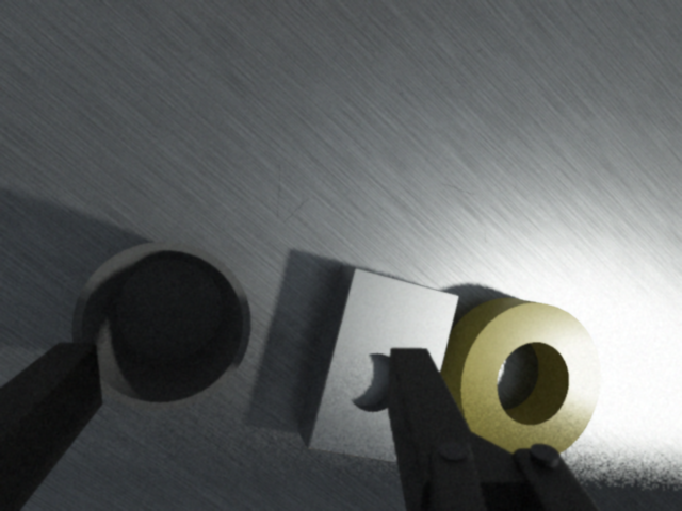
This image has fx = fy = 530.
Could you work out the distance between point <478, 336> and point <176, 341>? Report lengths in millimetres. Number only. 107
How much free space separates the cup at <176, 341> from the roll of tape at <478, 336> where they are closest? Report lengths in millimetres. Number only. 83
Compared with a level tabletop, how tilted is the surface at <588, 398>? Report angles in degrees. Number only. 0
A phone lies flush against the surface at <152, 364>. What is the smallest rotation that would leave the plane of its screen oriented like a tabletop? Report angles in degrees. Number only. 79
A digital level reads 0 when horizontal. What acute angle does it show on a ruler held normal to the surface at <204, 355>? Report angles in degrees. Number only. 11
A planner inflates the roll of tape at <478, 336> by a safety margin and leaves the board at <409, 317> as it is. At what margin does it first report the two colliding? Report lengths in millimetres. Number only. 8
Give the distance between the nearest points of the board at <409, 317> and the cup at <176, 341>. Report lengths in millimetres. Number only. 34
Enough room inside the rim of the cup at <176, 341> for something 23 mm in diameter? yes
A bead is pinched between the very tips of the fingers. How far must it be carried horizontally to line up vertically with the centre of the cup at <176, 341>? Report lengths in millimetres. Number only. 22
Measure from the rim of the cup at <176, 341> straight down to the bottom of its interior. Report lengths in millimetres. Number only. 36
